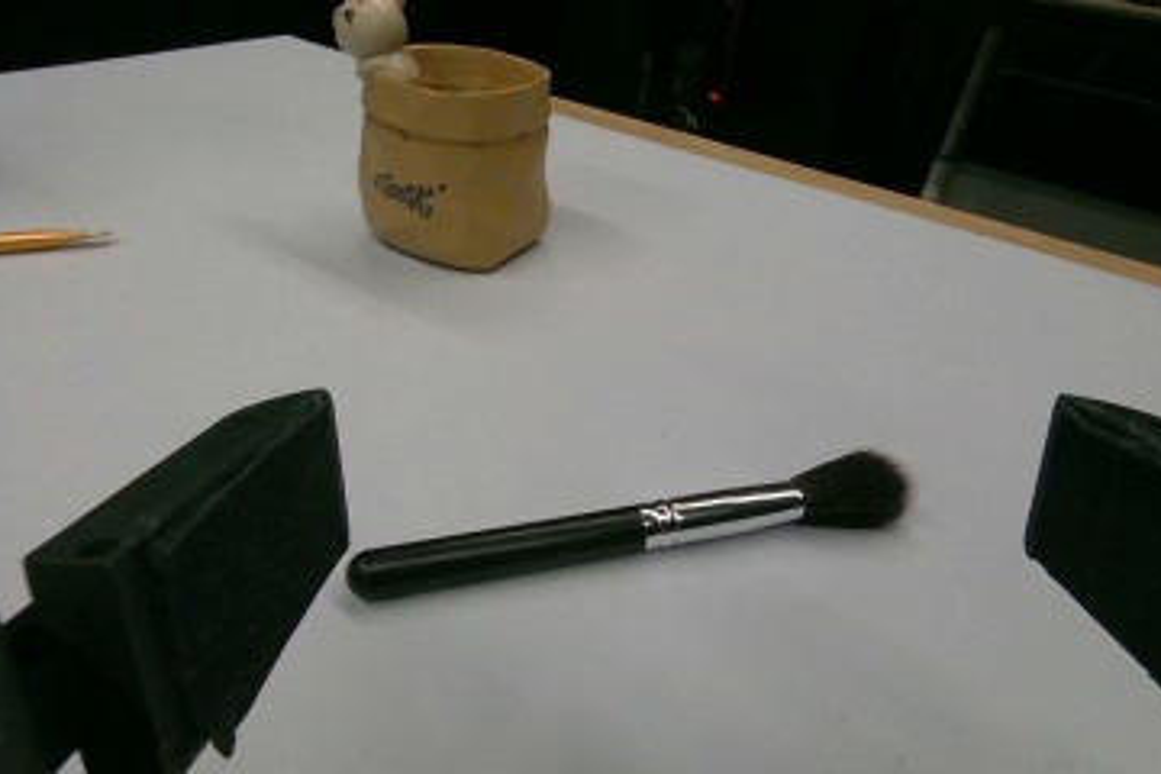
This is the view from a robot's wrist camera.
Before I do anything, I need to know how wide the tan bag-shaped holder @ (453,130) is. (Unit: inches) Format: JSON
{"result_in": 3.0}
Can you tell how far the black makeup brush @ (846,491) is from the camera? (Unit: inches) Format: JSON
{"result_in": 7.7}
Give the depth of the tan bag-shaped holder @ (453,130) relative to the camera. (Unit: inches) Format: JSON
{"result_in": 10.6}
